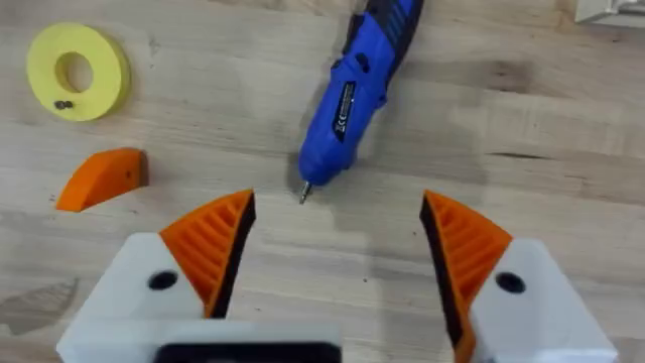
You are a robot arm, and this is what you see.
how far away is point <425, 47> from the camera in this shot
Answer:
343 mm, roughly.
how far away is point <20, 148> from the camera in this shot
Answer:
372 mm, roughly.
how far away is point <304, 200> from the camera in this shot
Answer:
371 mm, roughly.
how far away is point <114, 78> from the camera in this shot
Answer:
345 mm, roughly.
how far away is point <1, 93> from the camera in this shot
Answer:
363 mm, roughly.
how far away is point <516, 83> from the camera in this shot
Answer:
346 mm, roughly.
